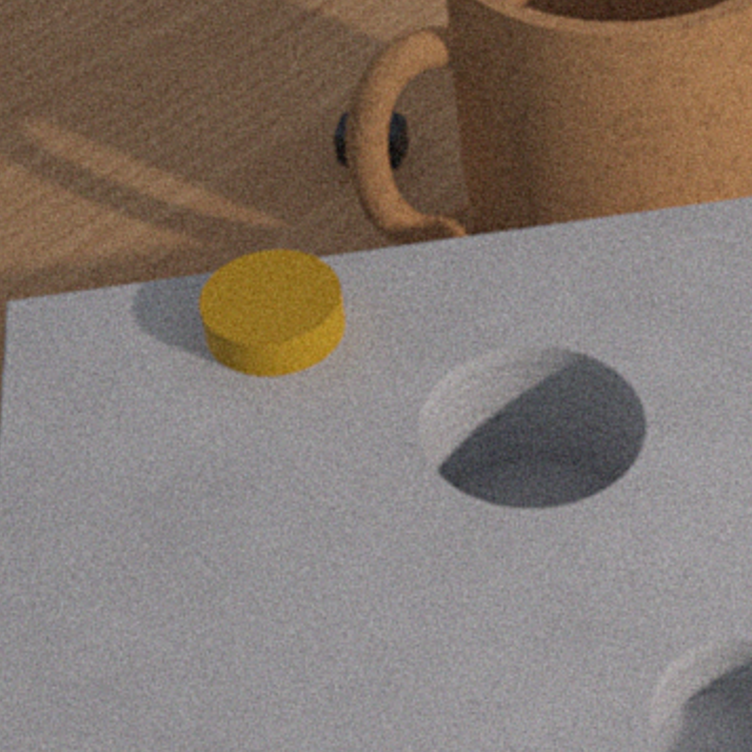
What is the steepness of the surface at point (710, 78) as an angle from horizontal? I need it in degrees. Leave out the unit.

89

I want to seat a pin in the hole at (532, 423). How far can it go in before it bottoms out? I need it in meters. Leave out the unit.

0.03

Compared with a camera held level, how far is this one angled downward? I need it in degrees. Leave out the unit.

44

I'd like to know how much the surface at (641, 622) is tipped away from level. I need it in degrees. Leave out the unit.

0

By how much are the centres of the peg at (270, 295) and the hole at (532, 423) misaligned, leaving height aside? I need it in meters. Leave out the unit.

0.06

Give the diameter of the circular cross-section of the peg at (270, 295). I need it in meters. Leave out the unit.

0.03

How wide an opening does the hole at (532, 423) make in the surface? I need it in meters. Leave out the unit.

0.04

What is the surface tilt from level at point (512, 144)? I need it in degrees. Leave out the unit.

88

